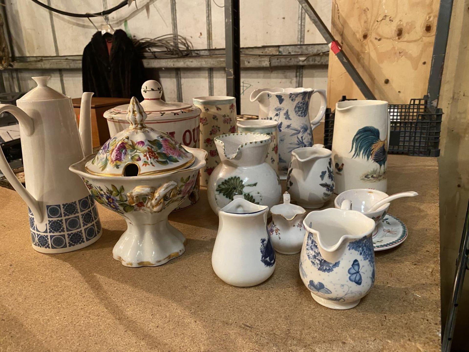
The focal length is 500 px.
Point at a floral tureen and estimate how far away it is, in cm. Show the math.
Pixel: (143, 187)
Edges: (132, 98), (153, 264)
Size in pixels = sqrt((153 - 132)^2 + (264 - 98)^2) = 167 px
Physical size: about 26.1 cm
Depth = focal length * physical size / size in pixels = 500 * 26.1 / 167 = 78.1 cm
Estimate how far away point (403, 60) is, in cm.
161.0
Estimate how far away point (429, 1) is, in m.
1.52
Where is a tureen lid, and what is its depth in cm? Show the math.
Pixel: (139, 150)
Edges: (86, 163), (190, 152)
Size in pixels = sqrt((190 - 86)^2 + (163 - 152)^2) = 105 px
Physical size: about 16.3 cm
Depth = focal length * physical size / size in pixels = 500 * 16.3 / 105 = 77.6 cm
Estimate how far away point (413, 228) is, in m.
0.91
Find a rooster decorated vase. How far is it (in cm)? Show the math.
Pixel: (360, 145)
Edges: (358, 187), (363, 101)
Size in pixels = sqrt((363 - 358)^2 + (187 - 101)^2) = 86 px
Physical size: about 17.2 cm
Depth = focal length * physical size / size in pixels = 500 * 17.2 / 86 = 100.0 cm
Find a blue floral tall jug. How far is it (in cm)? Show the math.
Pixel: (289, 117)
Edges: (285, 88), (285, 178)
Size in pixels = 178 - 88 = 90 px
Physical size: about 20.0 cm
Depth = focal length * physical size / size in pixels = 500 * 20.0 / 90 = 111.1 cm
